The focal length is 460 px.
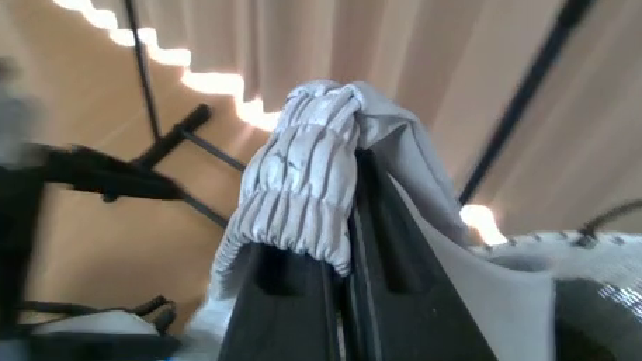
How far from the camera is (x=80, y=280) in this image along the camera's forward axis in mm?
1007

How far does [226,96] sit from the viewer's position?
1263 millimetres

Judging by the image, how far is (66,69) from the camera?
1307mm

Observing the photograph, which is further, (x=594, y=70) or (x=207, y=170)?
(x=207, y=170)

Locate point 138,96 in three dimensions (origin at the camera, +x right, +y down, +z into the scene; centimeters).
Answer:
(-51.7, -23.9, 126.8)

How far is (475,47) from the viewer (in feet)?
2.822

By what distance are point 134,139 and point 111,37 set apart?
401mm

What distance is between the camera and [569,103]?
0.850m

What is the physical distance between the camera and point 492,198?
1.098 metres

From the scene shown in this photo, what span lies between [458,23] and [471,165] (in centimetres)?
35.0

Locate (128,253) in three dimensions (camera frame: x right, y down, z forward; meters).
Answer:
(-0.448, 0.170, 1.048)

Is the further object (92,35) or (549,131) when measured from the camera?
(92,35)

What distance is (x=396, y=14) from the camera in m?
0.888

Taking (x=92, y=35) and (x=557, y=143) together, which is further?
(x=92, y=35)

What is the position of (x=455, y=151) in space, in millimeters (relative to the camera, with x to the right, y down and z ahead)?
(306, -68, 1063)

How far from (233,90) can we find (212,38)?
0.158m

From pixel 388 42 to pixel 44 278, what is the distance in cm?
91.9

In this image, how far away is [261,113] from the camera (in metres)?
1.248

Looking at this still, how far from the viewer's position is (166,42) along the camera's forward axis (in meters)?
1.266

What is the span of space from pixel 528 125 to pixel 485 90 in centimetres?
10.9

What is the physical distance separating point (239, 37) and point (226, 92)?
186 mm
